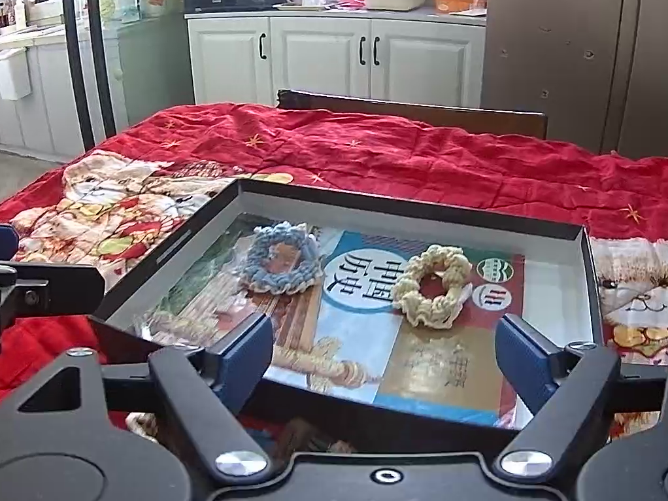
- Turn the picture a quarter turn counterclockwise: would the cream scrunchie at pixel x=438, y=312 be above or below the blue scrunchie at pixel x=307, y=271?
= above
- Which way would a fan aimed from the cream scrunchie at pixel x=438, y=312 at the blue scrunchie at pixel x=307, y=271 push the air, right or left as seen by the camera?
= left
